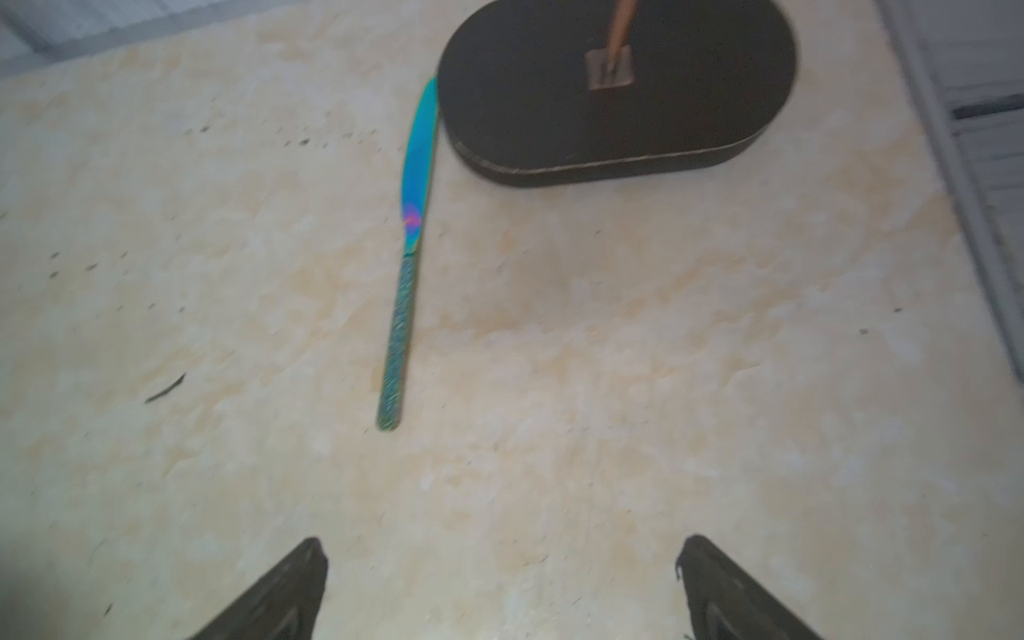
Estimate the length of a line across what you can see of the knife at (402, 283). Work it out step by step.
Physical size ~ 21.7 cm
Opposite edges: (385, 430), (427, 83)
Size in the image = sqrt((427 - 385)**2 + (430 - 83)**2) = 350 px
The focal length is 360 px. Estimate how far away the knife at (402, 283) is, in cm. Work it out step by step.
Distance from the camera = focal length * physical size / size in the image = 360 * 21.7 / 350 = 22.3 cm
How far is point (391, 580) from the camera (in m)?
0.21
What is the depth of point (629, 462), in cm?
20.4
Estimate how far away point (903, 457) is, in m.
0.19
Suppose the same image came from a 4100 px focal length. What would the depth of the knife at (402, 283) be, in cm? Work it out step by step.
Distance from the camera = focal length * physical size / size in the image = 4100 * 21.7 / 350 = 254.2 cm
